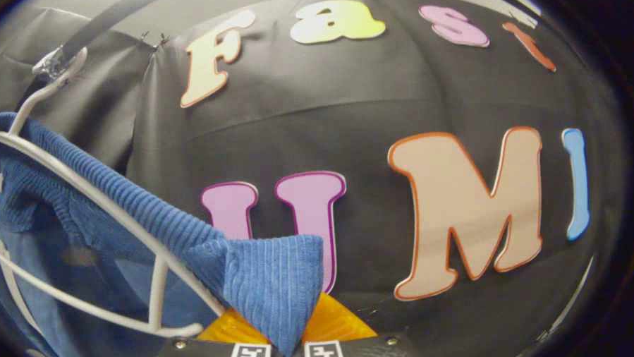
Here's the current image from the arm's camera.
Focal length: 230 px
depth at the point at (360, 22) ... 0.444 metres
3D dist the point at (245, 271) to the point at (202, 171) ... 0.413 metres
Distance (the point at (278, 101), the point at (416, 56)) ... 0.325 metres
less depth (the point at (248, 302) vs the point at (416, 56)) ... The point at (248, 302)
